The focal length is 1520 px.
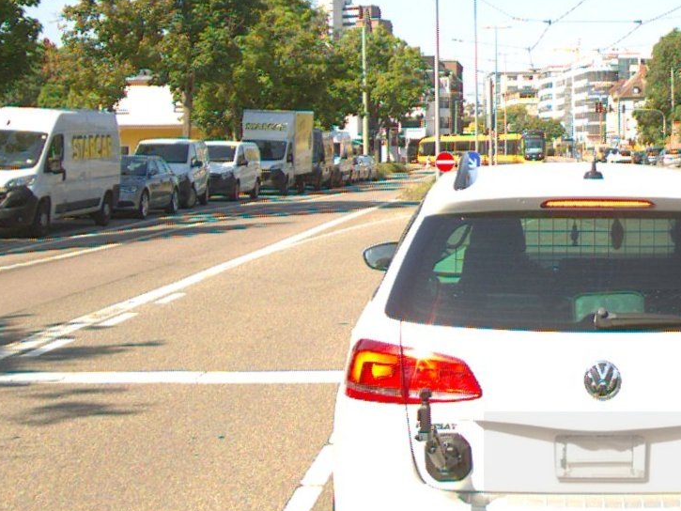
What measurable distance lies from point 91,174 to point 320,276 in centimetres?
1658

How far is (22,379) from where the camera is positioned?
10573 mm

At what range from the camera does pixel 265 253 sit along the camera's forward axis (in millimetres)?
22736

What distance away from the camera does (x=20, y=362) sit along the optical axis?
449 inches

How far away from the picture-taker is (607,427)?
4276mm

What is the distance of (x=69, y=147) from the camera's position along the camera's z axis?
107 feet

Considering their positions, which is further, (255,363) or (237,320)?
(237,320)

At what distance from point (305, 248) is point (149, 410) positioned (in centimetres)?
1440

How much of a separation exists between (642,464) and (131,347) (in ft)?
26.0

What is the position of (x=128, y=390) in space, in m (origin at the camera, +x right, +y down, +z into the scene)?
(-1.31, 0.80, 9.93)

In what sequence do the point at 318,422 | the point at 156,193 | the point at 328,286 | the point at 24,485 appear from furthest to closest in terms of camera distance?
the point at 156,193 → the point at 328,286 → the point at 318,422 → the point at 24,485

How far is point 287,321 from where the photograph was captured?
44.7 ft

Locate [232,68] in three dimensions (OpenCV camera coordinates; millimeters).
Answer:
(-3896, -6514, 56174)

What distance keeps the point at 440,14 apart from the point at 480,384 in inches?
1762

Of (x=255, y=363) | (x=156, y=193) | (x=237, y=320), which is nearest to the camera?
(x=255, y=363)

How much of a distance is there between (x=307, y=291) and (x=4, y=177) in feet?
51.3

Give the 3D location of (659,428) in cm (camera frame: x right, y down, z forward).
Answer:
(93, 49, 439)

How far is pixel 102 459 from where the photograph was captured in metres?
7.79

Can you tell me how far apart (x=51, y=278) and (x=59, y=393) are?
384 inches

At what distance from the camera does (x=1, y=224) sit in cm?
3078

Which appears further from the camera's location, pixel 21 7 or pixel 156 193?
pixel 156 193

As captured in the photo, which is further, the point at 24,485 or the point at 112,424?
the point at 112,424

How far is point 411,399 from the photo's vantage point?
4592 millimetres
